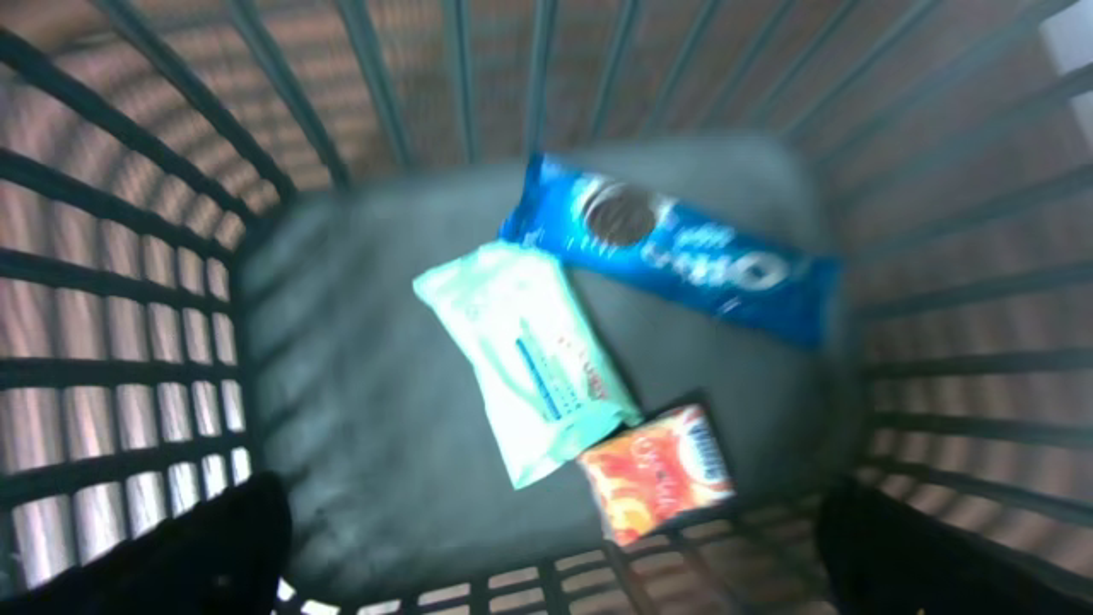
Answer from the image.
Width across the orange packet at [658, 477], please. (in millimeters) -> around 51 mm
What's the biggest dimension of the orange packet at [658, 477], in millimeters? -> around 72 mm
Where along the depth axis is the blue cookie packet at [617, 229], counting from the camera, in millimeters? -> around 323 mm
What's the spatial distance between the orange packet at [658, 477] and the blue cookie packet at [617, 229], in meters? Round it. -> around 0.14 m
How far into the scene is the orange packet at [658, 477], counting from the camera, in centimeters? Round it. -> around 30 cm
